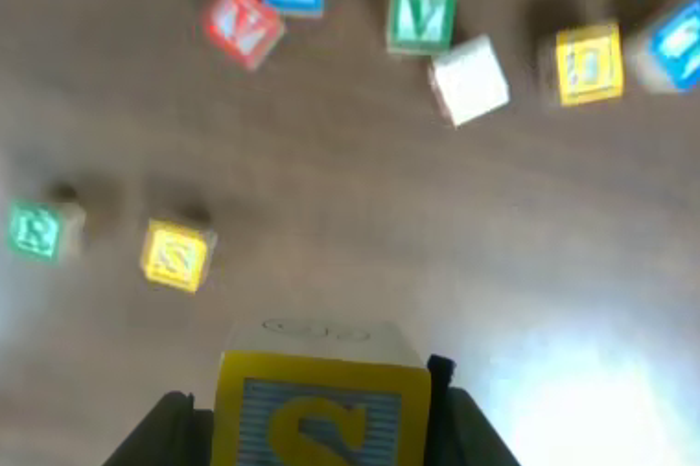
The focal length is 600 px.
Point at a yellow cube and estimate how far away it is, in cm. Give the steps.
Position in the image: (175, 262)
Edges: (144, 246), (206, 264)
Apparent size = √((206 - 144)² + (264 - 246)²) = 65 px
Actual size ≈ 3.7 cm
Depth = focal length × actual size / apparent size = 600 × 3.7 / 65 = 34.2 cm
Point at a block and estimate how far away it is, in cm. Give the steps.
Position in the image: (323, 402)
Edges: (214, 428), (424, 438)
Apparent size = √((424 - 214)² + (438 - 428)²) = 210 px
Actual size ≈ 2.7 cm
Depth = focal length × actual size / apparent size = 600 × 2.7 / 210 = 7.7 cm
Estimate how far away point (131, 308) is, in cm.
38.5
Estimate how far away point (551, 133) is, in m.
0.34
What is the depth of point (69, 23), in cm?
35.7
